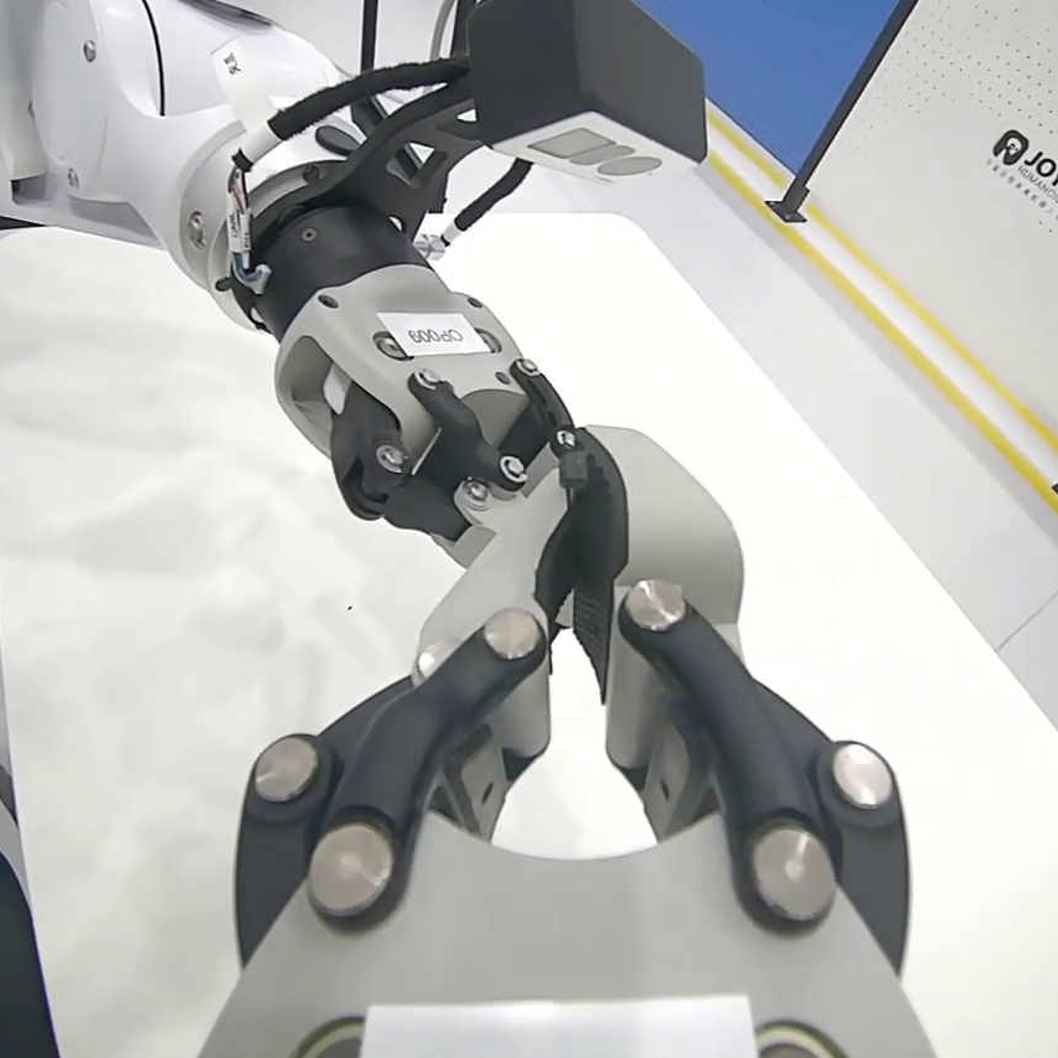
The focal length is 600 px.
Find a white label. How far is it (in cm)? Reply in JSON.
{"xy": [697, 1043], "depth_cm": 5.0}
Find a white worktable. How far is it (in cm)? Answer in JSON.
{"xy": [196, 602], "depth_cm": 31.2}
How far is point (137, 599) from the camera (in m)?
0.30
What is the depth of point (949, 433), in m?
1.70
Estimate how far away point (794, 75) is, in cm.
200.9
